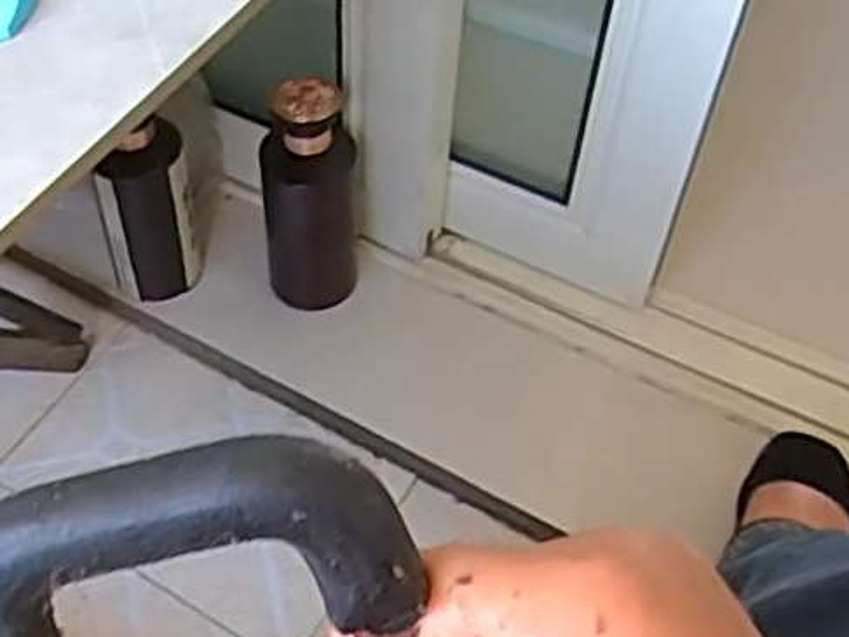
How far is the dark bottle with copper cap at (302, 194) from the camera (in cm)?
91.2
